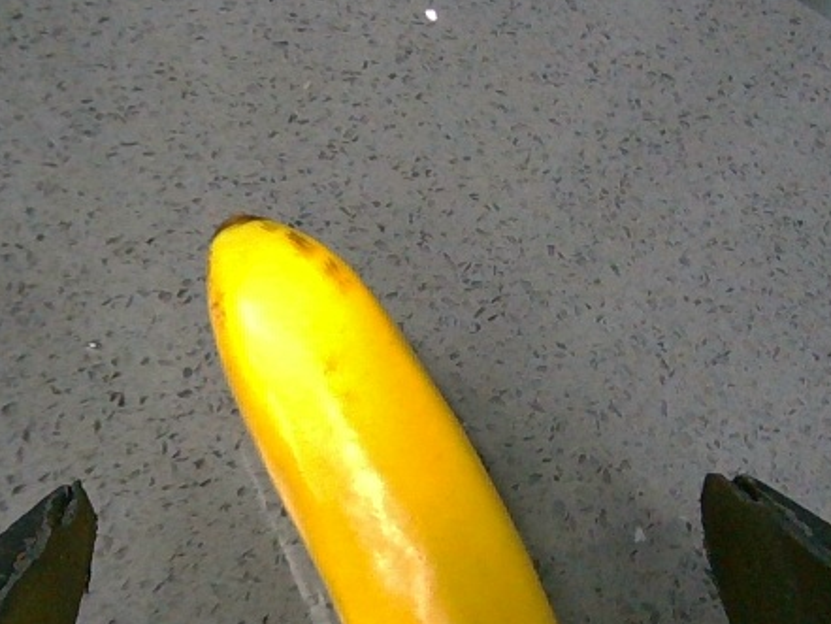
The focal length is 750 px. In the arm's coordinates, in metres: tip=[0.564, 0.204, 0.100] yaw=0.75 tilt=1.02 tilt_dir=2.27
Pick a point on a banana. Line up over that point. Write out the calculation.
Banana: pixel (398, 517)
Where the gripper would land: (345, 548)
Offset right in the image ≈ 0.008 m
Offset up in the image ≈ 0.005 m
Image right, in the arm's axes = (cos(yaw), sin(yaw)) = (cos(0.75), sin(0.75)) = (0.732, 0.682)
Image up, in the arm's axes = (-sin(yaw), cos(yaw)) = (-0.682, 0.732)
Move = offset right × image right + offset up × image up = 0.008 × (0.732, 0.682) + 0.005 × (-0.682, 0.732) = (0.002, 0.009) m
Target = tip + move = (0.564, 0.204) + (0.002, 0.009) = (0.566, 0.213) m
Length of the move = √(0.002² + 0.009²) = 0.009 m
Lined up to begin with (within 0.02 m)? 0.009 < 0.02, so yes
